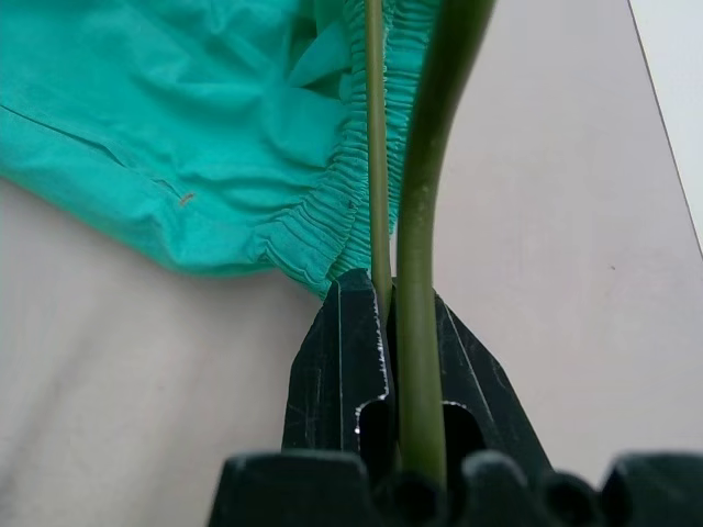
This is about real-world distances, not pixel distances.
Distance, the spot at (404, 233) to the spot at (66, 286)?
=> The straight-line distance between the spot at (404, 233) and the spot at (66, 286) is 14.8 centimetres.
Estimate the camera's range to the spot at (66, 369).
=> The spot at (66, 369) appears at a camera distance of 16.0 centimetres.
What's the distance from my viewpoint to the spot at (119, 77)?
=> The depth of the spot at (119, 77) is 15.1 centimetres.
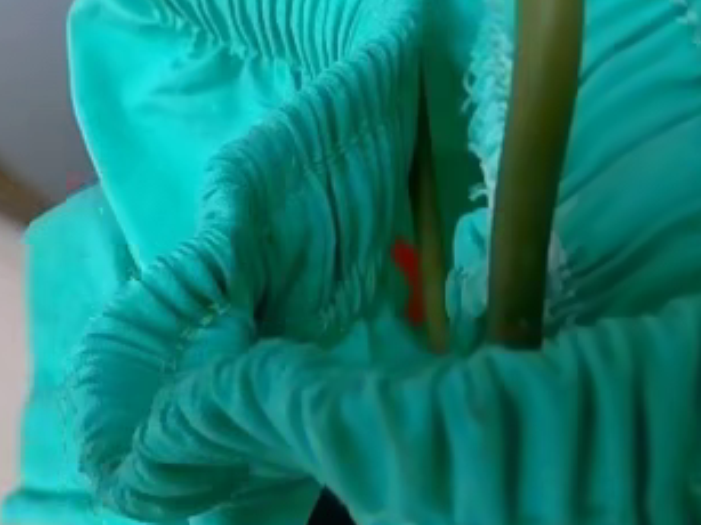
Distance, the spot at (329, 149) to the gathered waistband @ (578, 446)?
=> The straight-line distance between the spot at (329, 149) and the gathered waistband @ (578, 446) is 4.6 centimetres.
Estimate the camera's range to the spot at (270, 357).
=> The spot at (270, 357) appears at a camera distance of 7.0 centimetres.
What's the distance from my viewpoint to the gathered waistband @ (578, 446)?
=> The depth of the gathered waistband @ (578, 446) is 6.5 centimetres.
